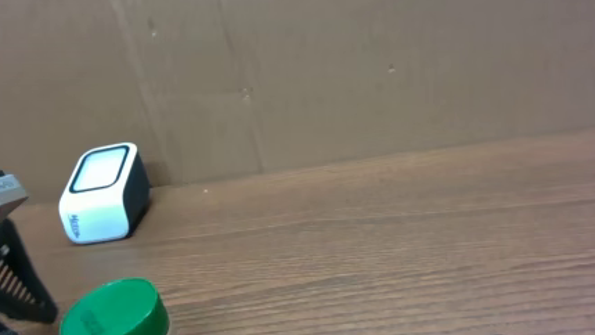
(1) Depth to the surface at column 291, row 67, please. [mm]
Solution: 593
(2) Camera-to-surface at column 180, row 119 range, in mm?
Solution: 643
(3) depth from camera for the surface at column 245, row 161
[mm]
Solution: 658
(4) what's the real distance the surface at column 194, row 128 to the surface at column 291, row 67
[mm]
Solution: 167
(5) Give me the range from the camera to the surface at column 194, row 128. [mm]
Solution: 645
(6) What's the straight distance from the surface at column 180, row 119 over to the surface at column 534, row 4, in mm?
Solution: 463
